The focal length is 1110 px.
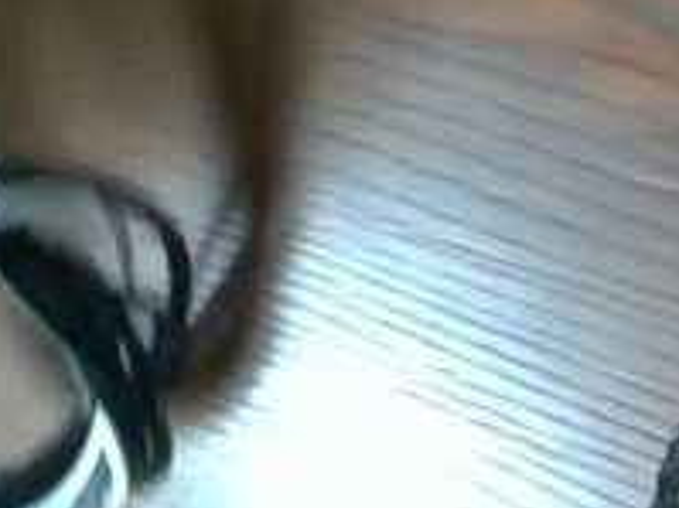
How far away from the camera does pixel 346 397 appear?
233 mm

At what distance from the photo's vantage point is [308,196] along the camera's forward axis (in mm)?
224

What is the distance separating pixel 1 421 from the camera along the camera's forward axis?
26.9cm

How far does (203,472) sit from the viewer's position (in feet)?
0.825

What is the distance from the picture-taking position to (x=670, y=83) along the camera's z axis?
0.640 ft

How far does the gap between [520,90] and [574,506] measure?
8.0cm

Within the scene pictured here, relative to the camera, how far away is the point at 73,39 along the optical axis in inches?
9.17

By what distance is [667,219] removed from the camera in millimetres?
202

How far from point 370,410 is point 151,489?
0.196 ft

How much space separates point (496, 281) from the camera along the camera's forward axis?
216mm

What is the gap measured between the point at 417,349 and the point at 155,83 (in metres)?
0.077

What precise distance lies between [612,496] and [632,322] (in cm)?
3.4

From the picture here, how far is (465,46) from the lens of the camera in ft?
0.672

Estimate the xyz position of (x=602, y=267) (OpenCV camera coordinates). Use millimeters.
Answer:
(46, 2, 208)

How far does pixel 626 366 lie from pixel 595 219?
2.8cm

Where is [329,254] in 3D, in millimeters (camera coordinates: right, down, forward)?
(-3, 0, 226)

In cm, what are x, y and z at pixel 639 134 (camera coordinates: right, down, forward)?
(5.1, -2.1, 19.9)
